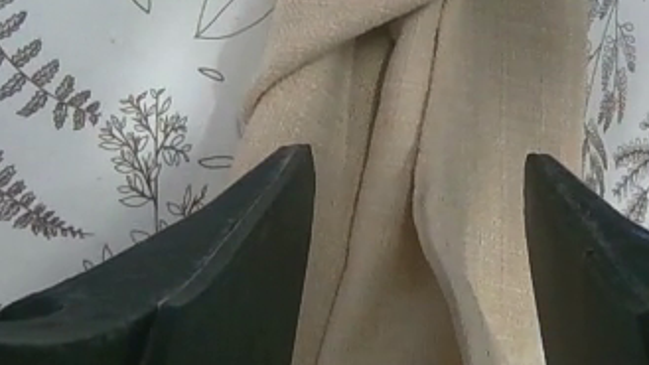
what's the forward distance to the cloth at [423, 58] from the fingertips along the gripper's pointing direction 3.4cm
